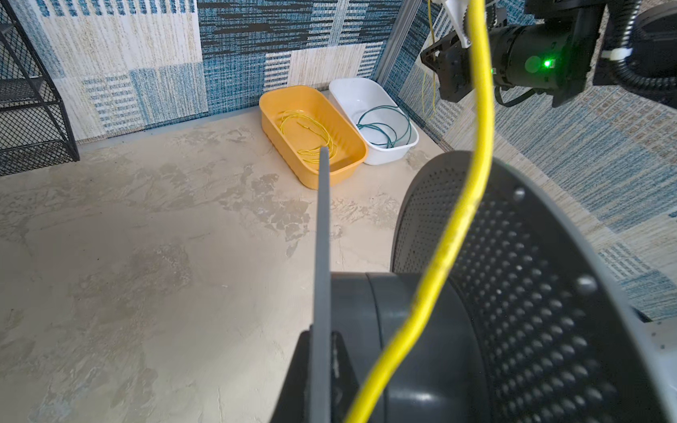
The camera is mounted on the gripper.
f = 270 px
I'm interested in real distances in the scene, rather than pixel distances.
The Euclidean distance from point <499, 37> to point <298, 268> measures 40.1 cm.
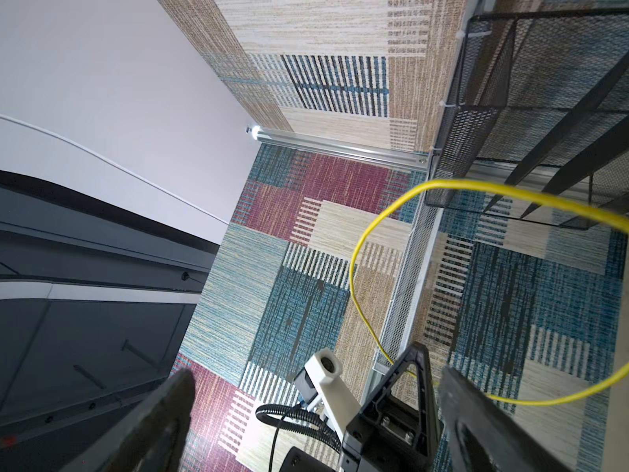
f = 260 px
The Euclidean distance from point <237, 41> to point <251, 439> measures 86.5 cm.
